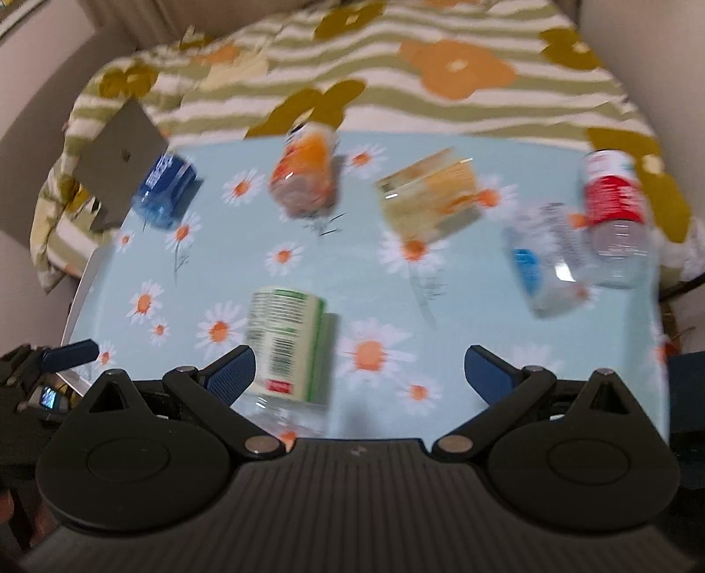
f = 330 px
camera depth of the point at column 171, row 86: 84.5 cm
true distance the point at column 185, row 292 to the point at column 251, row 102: 67.3 cm
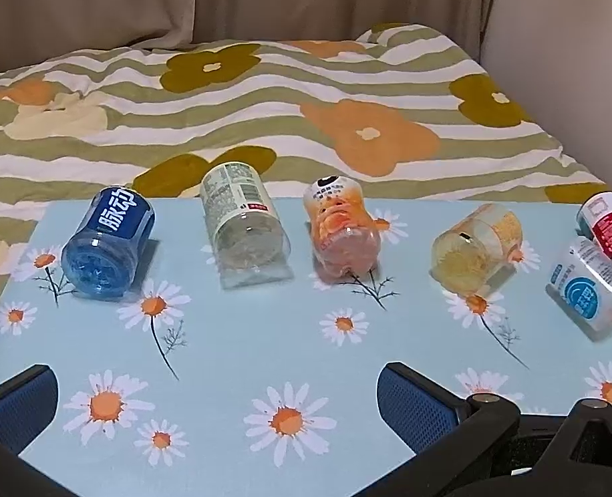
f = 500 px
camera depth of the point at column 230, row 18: 144.9 cm
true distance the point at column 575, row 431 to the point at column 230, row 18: 158.7 cm
